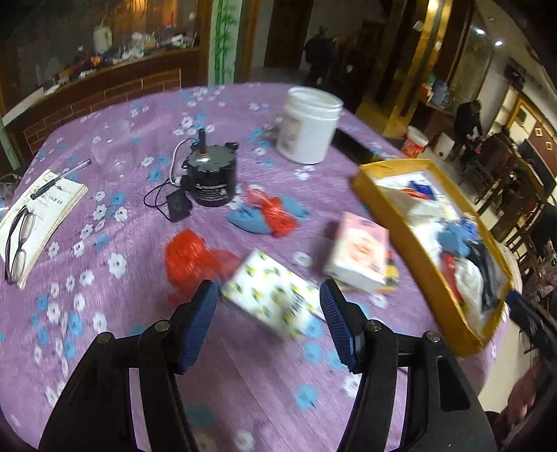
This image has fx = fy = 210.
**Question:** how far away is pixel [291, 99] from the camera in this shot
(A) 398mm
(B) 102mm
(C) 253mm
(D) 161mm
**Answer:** C

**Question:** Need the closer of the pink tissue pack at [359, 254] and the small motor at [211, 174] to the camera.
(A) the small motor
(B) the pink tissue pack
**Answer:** B

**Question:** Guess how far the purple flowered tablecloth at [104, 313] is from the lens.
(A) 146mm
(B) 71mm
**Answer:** A

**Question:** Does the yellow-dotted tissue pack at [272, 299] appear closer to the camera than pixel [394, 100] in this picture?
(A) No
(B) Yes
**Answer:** B

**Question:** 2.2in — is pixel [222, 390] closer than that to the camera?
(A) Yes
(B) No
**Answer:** B

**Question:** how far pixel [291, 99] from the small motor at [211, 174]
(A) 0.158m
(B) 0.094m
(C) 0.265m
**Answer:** A

